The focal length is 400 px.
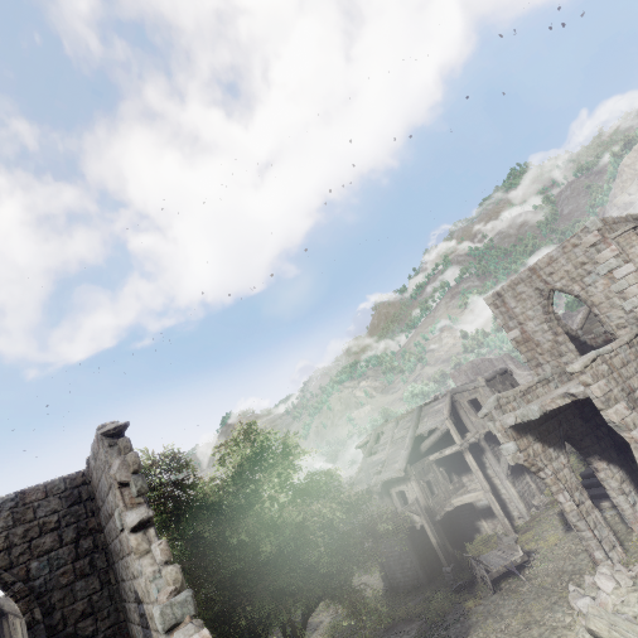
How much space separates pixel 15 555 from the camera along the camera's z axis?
28.4ft

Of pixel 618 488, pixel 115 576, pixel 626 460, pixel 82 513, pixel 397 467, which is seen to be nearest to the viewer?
pixel 115 576

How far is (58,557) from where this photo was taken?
9.01m

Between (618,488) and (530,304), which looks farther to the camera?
(530,304)

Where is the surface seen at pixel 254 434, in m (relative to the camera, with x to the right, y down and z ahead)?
(-2.52, 4.47, 15.15)

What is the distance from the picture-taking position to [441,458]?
26.3 m

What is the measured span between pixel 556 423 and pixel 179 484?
14.8 metres

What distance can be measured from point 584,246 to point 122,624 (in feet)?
66.5

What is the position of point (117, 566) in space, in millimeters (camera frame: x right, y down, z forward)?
(-4447, 5487, 8450)

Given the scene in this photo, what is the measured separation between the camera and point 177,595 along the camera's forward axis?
5.97m

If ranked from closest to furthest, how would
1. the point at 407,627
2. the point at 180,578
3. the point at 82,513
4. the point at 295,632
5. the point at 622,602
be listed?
the point at 180,578
the point at 82,513
the point at 622,602
the point at 295,632
the point at 407,627

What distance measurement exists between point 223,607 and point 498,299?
17.7 metres

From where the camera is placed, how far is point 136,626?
25.1ft

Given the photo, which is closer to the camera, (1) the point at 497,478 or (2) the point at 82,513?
(2) the point at 82,513

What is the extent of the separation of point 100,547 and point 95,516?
76 cm

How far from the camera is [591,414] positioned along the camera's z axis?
703 inches

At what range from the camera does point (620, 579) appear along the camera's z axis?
1242 cm

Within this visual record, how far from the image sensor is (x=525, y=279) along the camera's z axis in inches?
770

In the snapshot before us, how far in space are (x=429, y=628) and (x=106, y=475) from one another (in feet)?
55.3

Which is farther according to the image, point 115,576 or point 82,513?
point 82,513

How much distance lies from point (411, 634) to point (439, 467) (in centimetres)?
976

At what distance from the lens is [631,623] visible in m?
11.0

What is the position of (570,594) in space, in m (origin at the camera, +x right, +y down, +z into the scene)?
(8.48, 9.39, 13.82)
